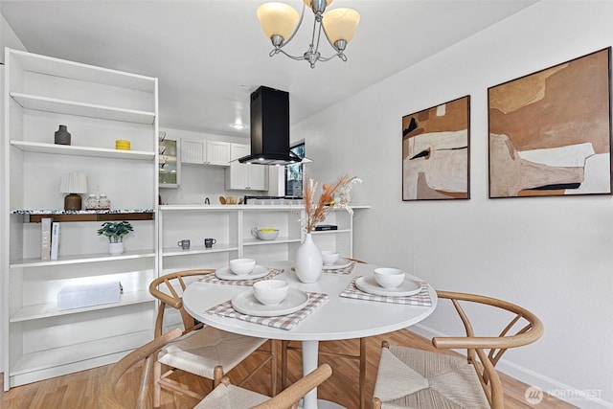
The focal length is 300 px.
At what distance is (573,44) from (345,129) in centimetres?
222

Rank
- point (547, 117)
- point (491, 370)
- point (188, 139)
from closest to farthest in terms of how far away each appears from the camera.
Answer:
point (491, 370) → point (547, 117) → point (188, 139)

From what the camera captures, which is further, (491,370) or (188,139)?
(188,139)

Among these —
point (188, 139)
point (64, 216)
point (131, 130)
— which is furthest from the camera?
point (188, 139)

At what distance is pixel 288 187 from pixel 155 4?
139 inches

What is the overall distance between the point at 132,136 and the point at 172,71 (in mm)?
770

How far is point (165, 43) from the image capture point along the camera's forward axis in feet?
7.75

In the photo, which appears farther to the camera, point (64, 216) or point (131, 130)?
point (131, 130)

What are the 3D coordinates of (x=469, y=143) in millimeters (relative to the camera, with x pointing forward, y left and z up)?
(2254, -1235, 464)

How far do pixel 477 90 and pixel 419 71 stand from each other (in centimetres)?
65

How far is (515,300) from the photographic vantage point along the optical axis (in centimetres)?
199

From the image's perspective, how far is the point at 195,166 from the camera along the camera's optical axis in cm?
518

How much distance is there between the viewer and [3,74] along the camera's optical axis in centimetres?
199

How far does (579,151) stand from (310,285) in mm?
1690

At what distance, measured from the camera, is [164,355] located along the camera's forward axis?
1341 mm

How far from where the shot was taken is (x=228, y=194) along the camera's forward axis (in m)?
5.52

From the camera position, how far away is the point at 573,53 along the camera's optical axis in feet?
5.66

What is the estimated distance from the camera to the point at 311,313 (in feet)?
3.56

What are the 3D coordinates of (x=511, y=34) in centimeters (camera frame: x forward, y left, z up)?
(201, -139, 115)

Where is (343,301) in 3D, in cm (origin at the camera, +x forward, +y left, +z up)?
(122, -15, -40)

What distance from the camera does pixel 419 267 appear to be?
2678 millimetres

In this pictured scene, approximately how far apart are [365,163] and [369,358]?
197cm
